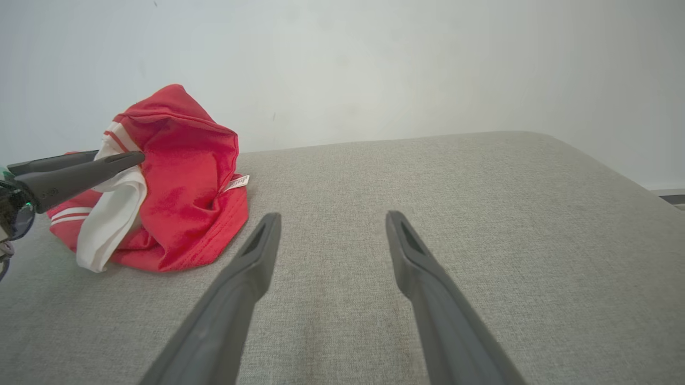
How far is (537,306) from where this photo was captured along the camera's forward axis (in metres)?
0.163

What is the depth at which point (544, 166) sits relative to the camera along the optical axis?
0.307 meters

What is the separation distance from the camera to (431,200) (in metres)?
0.253

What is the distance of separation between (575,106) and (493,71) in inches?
8.72

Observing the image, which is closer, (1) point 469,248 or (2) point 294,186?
(1) point 469,248

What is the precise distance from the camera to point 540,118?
1.903 ft

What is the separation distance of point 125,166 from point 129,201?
0.029 metres

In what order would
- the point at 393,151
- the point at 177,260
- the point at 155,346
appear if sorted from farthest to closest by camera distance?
1. the point at 393,151
2. the point at 177,260
3. the point at 155,346

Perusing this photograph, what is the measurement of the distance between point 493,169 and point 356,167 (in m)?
0.161

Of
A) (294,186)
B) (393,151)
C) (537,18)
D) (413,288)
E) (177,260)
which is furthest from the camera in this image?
(537,18)

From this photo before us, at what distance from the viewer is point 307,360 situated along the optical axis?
149 millimetres

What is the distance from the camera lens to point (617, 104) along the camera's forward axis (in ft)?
1.820

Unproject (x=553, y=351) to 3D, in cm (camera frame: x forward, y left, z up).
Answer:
(14.3, -12.2, -9.1)

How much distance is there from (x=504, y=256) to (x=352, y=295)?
11.9cm

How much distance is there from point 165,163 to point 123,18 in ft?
1.588

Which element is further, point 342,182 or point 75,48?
point 75,48

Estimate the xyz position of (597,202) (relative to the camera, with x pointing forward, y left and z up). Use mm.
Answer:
(244, -251, -11)

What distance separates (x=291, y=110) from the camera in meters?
0.584

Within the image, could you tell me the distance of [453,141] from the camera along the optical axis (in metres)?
0.393

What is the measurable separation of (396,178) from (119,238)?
25.8cm

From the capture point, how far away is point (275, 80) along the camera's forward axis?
550 mm

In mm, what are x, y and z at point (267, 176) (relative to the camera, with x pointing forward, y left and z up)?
(320, 89, 19)

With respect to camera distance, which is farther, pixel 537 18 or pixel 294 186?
pixel 537 18
